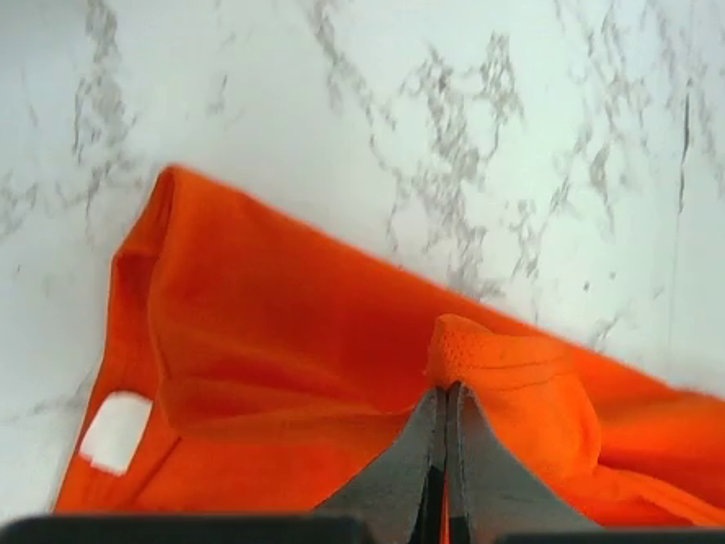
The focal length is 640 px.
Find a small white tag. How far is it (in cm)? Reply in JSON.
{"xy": [108, 446], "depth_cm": 22.6}
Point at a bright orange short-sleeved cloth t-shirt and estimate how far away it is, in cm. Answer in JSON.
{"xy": [283, 348], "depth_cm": 26.3}
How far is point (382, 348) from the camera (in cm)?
28.8
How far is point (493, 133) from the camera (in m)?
0.344
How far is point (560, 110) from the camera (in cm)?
37.1
